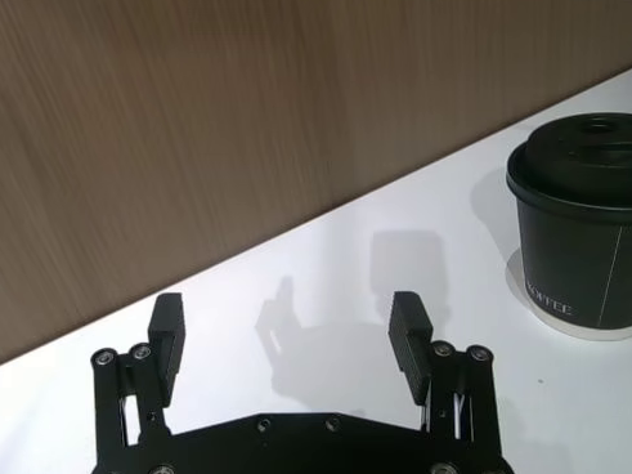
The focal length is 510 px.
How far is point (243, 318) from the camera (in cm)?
36.1
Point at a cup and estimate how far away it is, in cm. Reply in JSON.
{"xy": [599, 223], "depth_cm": 23.1}
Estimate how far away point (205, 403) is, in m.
0.30
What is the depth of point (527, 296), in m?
0.32
